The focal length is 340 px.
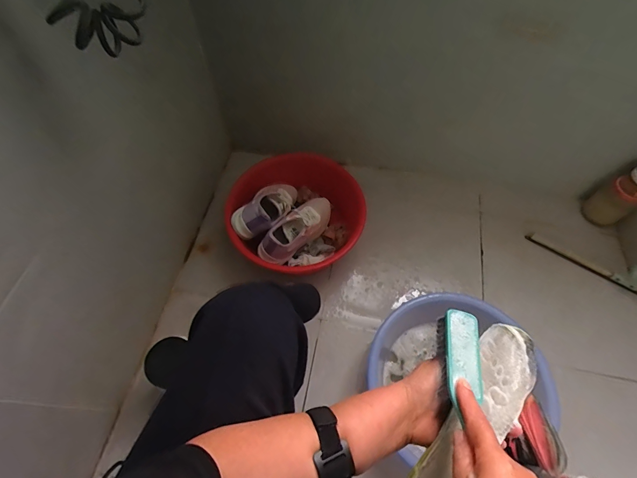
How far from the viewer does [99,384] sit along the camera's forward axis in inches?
26.70

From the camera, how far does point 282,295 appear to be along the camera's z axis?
418mm

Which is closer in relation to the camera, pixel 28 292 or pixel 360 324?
pixel 28 292

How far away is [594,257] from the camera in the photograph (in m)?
0.902

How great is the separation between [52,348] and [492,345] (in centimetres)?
65.7

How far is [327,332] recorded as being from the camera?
81.9cm

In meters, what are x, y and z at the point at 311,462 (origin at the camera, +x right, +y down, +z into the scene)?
(-0.007, 0.202, 0.306)

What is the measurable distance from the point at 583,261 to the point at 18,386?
122.1 cm

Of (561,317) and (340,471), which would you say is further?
(561,317)

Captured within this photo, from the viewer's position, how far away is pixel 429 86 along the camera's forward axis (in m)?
0.934

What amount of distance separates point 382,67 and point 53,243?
0.826m

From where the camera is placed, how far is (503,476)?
0.253 metres

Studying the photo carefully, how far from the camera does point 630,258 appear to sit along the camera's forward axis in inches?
35.17

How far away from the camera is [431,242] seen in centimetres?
100.6

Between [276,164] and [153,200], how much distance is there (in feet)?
1.428

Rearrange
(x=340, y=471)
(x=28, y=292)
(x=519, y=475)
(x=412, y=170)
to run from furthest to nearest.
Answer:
1. (x=412, y=170)
2. (x=28, y=292)
3. (x=340, y=471)
4. (x=519, y=475)

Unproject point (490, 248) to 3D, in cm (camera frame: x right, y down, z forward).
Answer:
(47.7, 2.6, 93.5)

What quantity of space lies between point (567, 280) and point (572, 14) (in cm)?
65.2

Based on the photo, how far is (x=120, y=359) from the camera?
0.740 meters

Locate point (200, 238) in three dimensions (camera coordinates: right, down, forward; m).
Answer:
(-0.320, -0.001, 0.919)

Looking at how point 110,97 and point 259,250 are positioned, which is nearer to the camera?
point 110,97

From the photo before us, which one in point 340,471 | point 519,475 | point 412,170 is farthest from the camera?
point 412,170

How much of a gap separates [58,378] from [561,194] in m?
1.284
